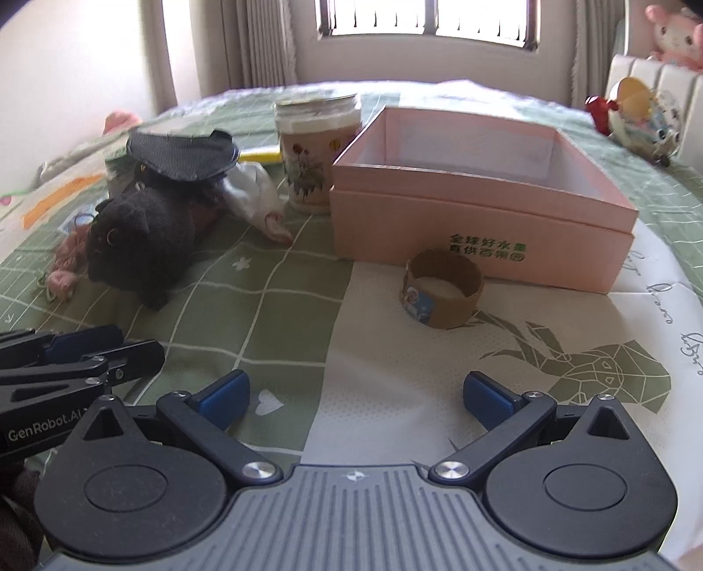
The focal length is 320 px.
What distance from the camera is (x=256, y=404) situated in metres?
0.141

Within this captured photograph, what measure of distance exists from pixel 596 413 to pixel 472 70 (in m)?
2.188

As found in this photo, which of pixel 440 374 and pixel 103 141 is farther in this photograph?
pixel 103 141

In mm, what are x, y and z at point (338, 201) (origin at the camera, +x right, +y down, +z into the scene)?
(-11, -57, 194)

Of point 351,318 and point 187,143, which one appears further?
point 187,143

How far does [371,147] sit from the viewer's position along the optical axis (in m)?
0.262

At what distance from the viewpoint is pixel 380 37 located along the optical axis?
1.562m

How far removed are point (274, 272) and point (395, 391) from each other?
0.114 meters

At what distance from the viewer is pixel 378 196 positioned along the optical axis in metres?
0.185

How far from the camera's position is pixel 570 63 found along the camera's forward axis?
132.3cm

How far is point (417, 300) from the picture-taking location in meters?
0.169

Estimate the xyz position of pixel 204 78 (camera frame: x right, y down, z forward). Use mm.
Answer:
(-913, -1304, 1496)

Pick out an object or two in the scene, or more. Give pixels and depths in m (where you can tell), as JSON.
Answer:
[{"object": "cardboard tape ring", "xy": [441, 294]}, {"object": "open pink box", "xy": [478, 197], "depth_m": 0.170}]

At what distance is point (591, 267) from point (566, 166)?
14.8 cm

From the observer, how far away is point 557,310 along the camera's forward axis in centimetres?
17.6

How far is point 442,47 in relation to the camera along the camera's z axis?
1536 mm

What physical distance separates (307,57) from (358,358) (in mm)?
2221

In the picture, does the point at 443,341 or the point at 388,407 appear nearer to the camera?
the point at 388,407
